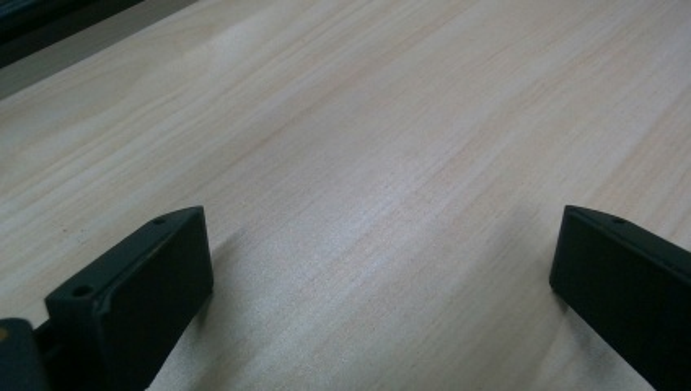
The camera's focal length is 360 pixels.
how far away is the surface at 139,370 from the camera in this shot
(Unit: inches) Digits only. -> 2.5
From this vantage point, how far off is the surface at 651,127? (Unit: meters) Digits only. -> 0.137
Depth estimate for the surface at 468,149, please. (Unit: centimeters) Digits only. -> 13.1
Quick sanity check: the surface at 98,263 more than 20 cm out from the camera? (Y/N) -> N
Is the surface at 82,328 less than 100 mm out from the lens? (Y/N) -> Y
